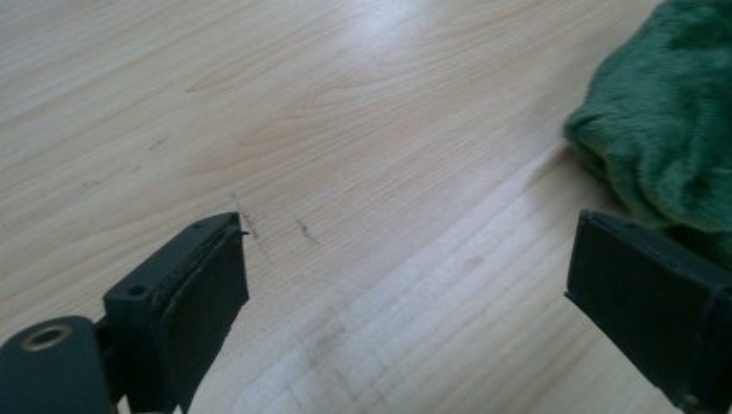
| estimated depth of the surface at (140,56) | 23.6 centimetres |
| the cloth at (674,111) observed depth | 13.5 centimetres |
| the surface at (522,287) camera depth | 16.0 centimetres |
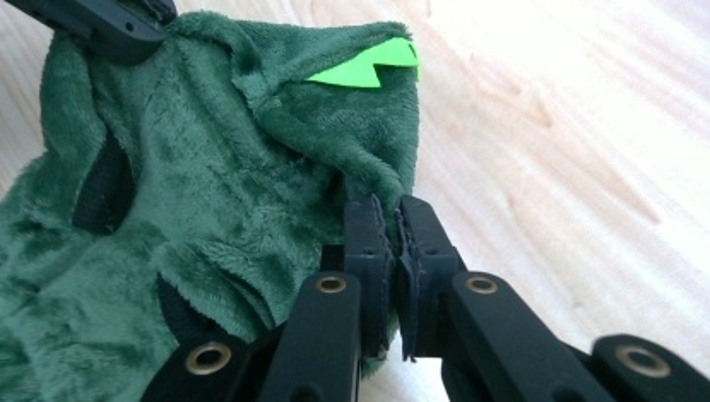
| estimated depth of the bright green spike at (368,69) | 11.3 centimetres |
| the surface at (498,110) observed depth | 20.8 centimetres |
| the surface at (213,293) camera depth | 10.6 centimetres |
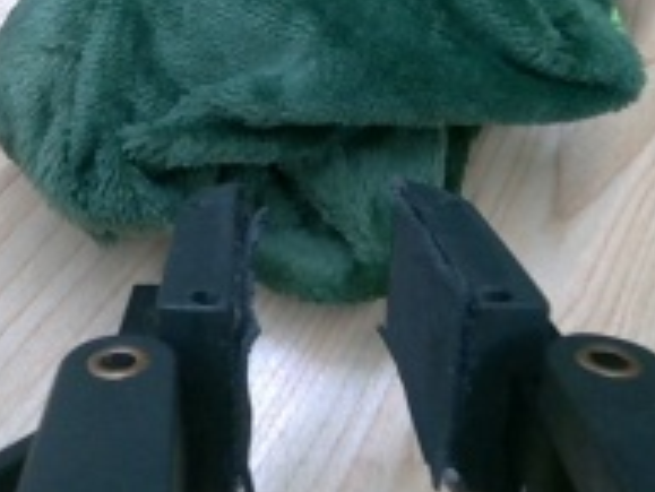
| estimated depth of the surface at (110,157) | 13.6 centimetres |
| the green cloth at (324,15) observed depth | 14.0 centimetres |
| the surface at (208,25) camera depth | 14.2 centimetres |
